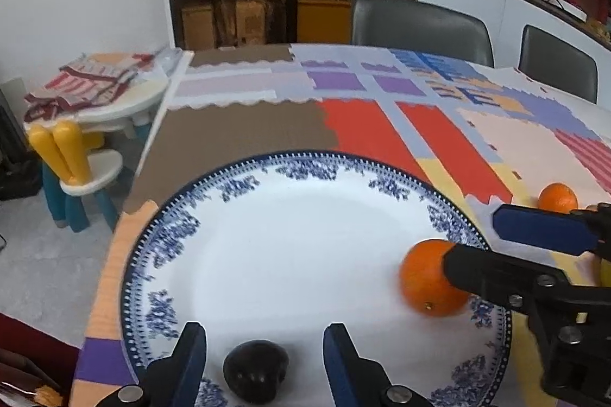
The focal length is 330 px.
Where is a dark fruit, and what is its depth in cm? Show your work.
Location: (256, 371)
Edges: (226, 356), (282, 382)
Size in pixels = sqrt((282 - 226)**2 + (382 - 356)**2) = 62 px
Physical size ~ 2.6 cm
Depth = focal length * physical size / size in pixels = 330 * 2.6 / 62 = 13.8 cm
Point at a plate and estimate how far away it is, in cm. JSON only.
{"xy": [301, 226], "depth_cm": 20.8}
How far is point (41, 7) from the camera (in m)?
0.976
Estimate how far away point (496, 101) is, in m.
0.388
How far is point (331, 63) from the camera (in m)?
0.437
